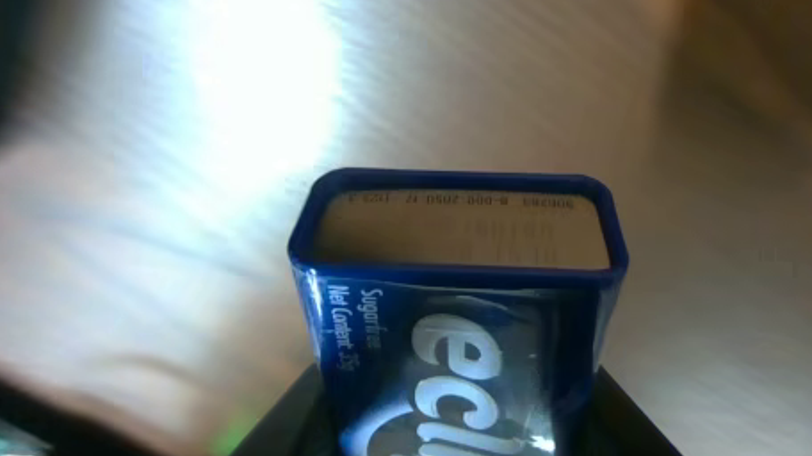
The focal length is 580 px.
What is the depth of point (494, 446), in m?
0.076
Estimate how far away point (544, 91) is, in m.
0.181
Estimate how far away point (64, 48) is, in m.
0.203
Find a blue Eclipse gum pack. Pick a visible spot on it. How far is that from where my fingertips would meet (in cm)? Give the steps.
Where the fingertips would meet: pixel (449, 407), depth: about 9.5 cm
Blue Eclipse gum pack: pixel (462, 266), depth: about 6.4 cm
Ahead = object depth - fingertip depth = 6.4 - 9.5 = -3.1 cm
Right of the fingertips: about 0.1 cm
Down from the fingertips: about -2.7 cm
Distance = sqrt(ahead^2 + right^2 + down^2) = sqrt((-3.1)^2 + 0.1^2 + (-2.7)^2) = 4.1 cm
